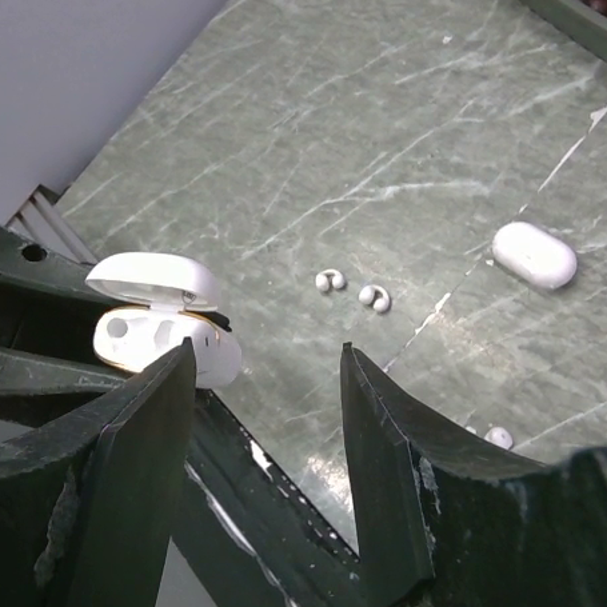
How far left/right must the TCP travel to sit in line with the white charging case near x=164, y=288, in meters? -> 0.034 m to the left, approximately.
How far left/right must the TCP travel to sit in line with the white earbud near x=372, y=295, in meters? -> 0.084 m to the right, approximately.
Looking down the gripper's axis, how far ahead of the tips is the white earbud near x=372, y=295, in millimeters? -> 222 mm or so.
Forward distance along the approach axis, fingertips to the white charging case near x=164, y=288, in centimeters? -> Something like 3.1 cm.
